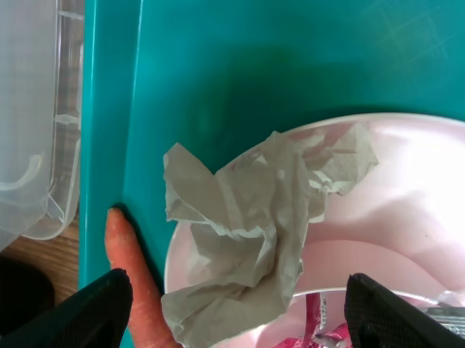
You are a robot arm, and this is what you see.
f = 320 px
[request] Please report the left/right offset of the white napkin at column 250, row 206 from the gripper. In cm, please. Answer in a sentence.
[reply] The TCP must translate sideways to align with the white napkin at column 250, row 206, by 0.4 cm right.
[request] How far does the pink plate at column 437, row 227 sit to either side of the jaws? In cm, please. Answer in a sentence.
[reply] For the fingers to line up with the pink plate at column 437, row 227, the hand should shift 8.5 cm right.
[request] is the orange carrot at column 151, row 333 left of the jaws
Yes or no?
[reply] Yes
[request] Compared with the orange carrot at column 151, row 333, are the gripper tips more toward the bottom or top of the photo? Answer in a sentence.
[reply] The gripper tips are nearer the top of the photo than the orange carrot at column 151, row 333.
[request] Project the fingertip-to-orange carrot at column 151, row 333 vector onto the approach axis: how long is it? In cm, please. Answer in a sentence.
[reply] The fingertips would draw even with the orange carrot at column 151, row 333 after a forward move of 4.4 cm.
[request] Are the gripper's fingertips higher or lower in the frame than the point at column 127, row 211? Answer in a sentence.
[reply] The gripper's fingertips are lower in the frame.
